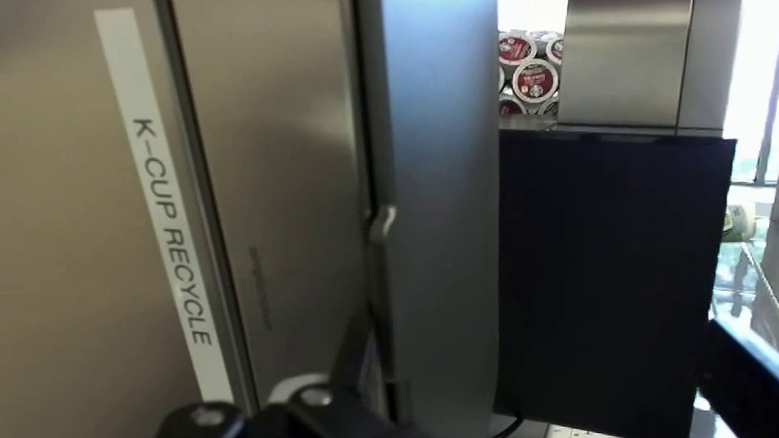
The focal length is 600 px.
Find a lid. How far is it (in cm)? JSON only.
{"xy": [535, 77], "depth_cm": 67.8}
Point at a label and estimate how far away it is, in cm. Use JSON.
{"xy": [115, 20], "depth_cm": 14.2}
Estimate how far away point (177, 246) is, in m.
0.167
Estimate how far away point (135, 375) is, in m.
0.200
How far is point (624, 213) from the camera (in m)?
0.419
